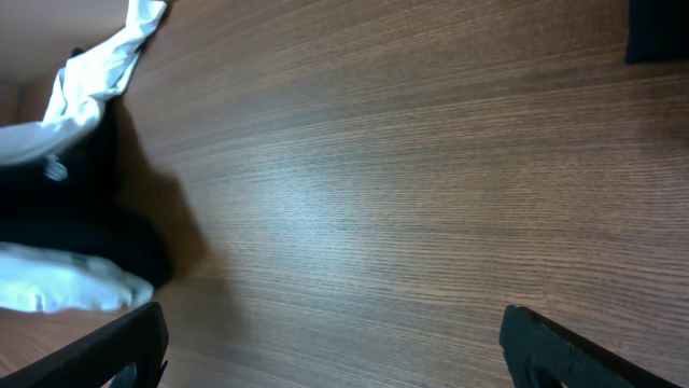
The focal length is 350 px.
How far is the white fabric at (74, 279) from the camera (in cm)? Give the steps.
True span ≈ 5.3 cm
Edge pixels: (70, 307), (78, 254)
Span in pixels = √((78 - 70)² + (307 - 254)²) = 54 px
Depth = focal length · true span / span in pixels = 350 · 5.3 / 54 = 34.4 cm
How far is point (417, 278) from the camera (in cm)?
26.0
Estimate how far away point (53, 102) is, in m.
0.620
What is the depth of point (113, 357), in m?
0.072
